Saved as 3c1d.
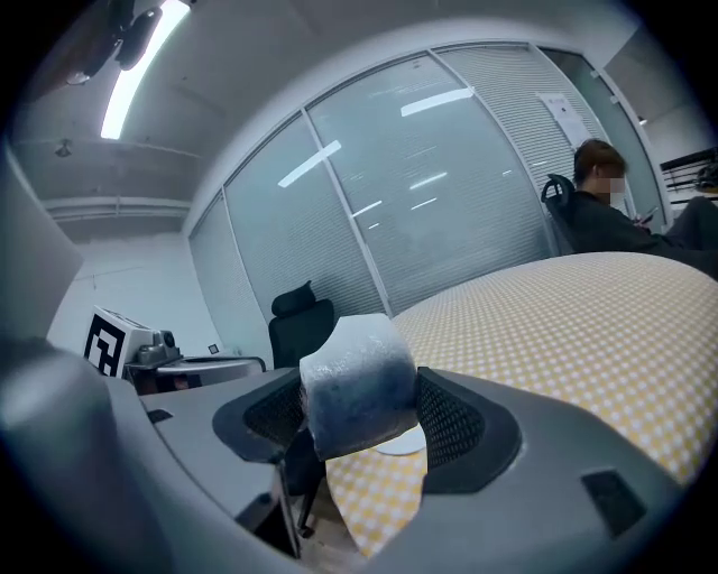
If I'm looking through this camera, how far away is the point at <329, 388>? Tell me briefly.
Roughly 0.073 meters from the viewpoint.
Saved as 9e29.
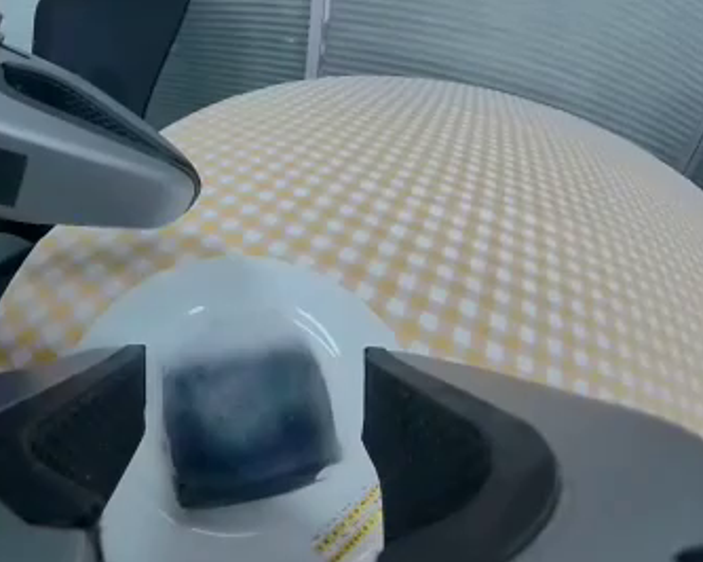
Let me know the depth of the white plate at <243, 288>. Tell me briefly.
About 0.162 meters.
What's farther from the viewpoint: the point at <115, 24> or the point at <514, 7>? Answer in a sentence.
The point at <514, 7> sits farther back.
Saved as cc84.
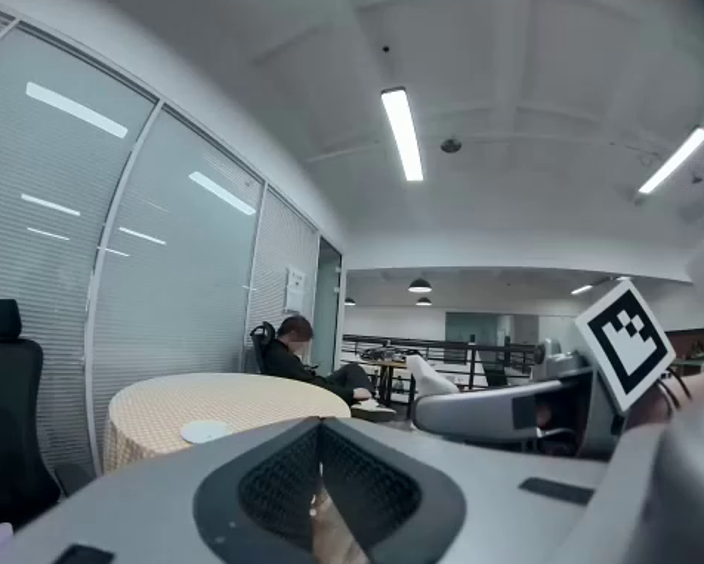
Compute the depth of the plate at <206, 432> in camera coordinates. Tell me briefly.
Roughly 0.444 meters from the viewpoint.
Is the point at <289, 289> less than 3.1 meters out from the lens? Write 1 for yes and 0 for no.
1
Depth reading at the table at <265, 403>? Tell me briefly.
Estimated at 0.777 meters.
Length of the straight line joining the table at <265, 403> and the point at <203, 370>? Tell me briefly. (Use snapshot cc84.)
Around 0.741 meters, point to point.
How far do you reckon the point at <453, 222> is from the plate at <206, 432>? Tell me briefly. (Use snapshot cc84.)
~3.721 meters
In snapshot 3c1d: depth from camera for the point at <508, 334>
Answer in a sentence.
That's 0.275 meters.
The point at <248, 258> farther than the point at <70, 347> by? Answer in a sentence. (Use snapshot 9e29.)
It's 0.054 meters deeper.
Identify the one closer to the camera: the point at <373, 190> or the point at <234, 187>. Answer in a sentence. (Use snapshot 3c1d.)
Pretty sure it's the point at <373, 190>.
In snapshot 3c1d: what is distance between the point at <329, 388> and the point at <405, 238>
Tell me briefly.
About 0.931 meters.
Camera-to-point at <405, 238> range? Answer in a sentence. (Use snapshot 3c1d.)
The camera is 0.910 meters from the point at <405, 238>.
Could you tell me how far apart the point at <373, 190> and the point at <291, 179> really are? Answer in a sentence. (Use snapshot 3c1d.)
That's roughly 0.623 meters.
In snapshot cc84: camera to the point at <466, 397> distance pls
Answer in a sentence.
The camera is 0.120 meters from the point at <466, 397>.
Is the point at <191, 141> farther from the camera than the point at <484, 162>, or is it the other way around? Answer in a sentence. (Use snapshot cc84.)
The point at <484, 162>, it's more distant.
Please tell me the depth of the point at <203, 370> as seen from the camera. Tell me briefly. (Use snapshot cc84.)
Roughly 1.178 meters.
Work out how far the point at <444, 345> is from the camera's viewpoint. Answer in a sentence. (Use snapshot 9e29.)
That's 0.178 meters.
